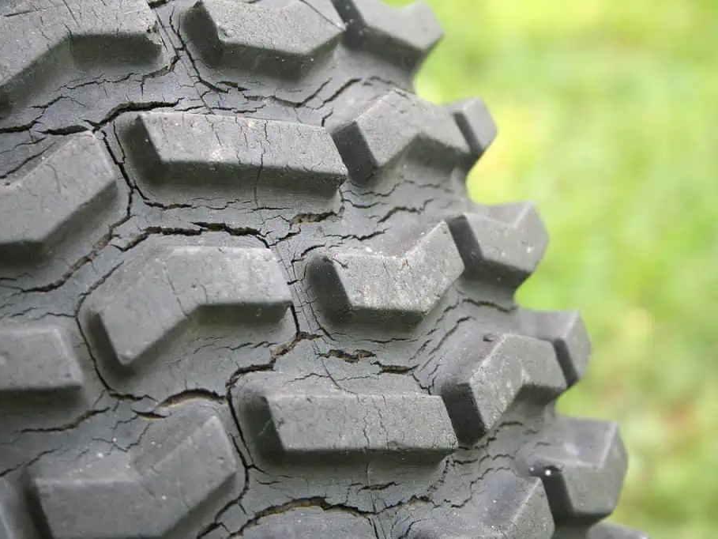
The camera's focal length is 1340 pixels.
(1) So how long's the tread lug @ <343, 424>? Report lengths in centimeters. Digits only.
Solution: 4.7
(2) What's the camera's distance to the tread lug @ <343, 424>? Report lengths in centimeters. Digits only.
Solution: 29.1
